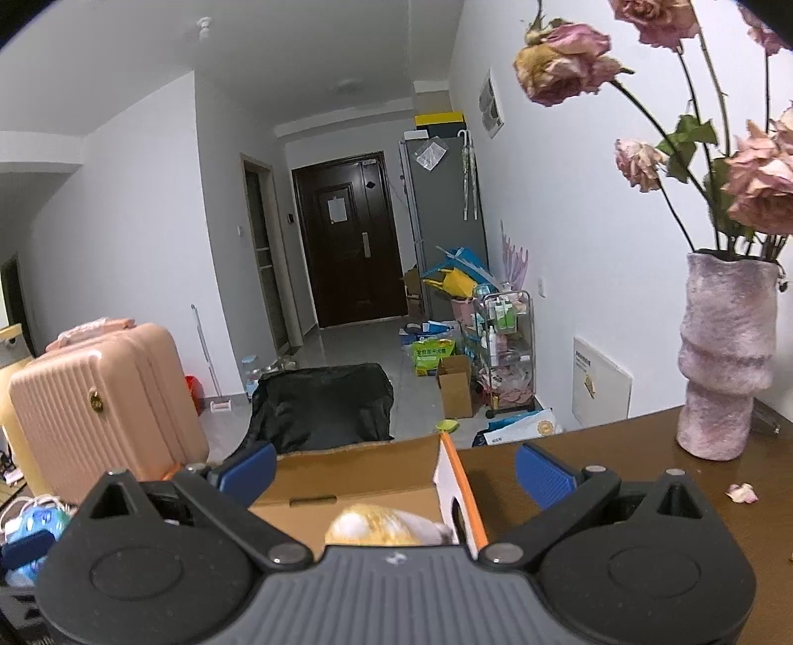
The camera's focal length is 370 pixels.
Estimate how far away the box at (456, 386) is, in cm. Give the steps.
Physical size ≈ 16.2 cm
Endpoints: (440, 387), (469, 386)
Apparent size = √((469 - 440)² + (387 - 386)²) = 29 px
Distance from the camera = focal length × physical size / apparent size = 370 × 16.2 / 29 = 206.7 cm
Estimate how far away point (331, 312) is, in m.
4.65
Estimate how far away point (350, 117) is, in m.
3.59
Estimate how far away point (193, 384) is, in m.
2.58
